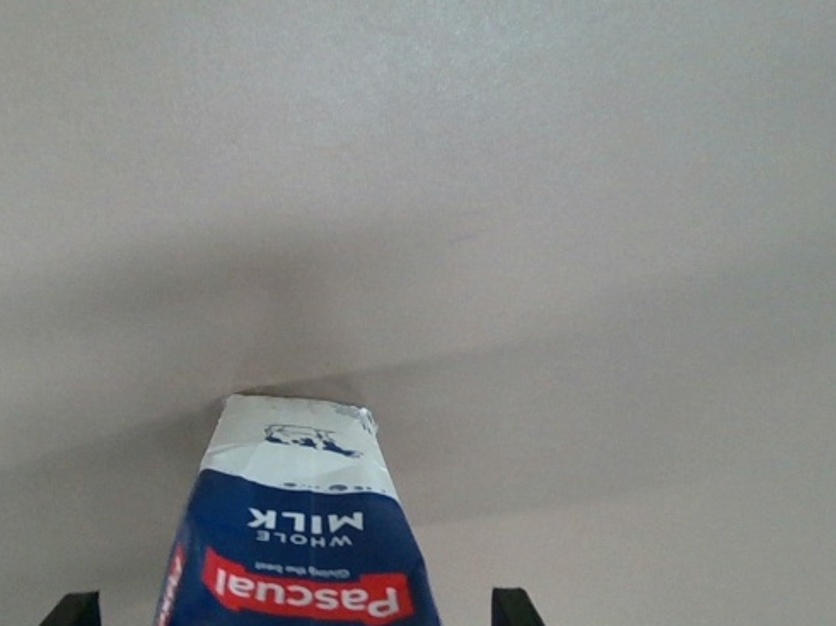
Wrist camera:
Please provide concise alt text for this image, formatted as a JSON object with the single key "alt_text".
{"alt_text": "A blue and white Pascual whole milk carton, seen upside down, at the bottom of the frame against a plain greyish surface."}

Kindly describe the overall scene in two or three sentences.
A blue and white Pascual whole milk carton with a red brand label appears at the bottom of the view, with its printing upside down. Two dark gripper tips are visible at the lower edge, one on either side of the carton. The rest of the view is a plain greyish-beige surface crossed by soft shadows.

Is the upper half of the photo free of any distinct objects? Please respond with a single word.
Yes

